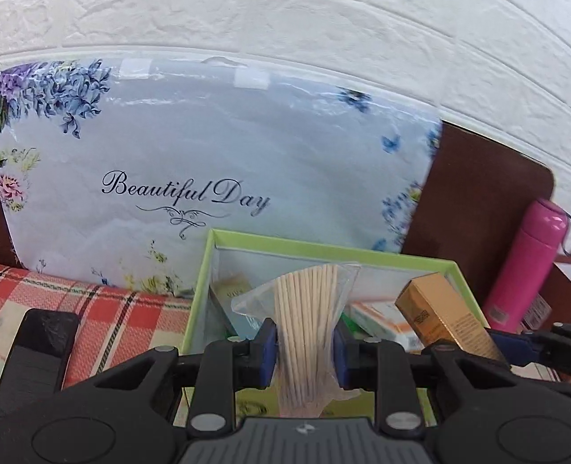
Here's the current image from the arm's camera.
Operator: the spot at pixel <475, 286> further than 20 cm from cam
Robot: yes
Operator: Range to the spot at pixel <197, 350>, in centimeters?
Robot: 23.5 cm
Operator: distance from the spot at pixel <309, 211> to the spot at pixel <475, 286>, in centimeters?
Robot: 27.0 cm
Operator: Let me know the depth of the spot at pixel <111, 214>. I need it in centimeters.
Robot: 31.8 cm
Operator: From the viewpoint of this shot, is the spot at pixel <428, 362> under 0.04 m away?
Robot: no
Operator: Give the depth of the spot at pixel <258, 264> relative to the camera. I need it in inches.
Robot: 13.6 in
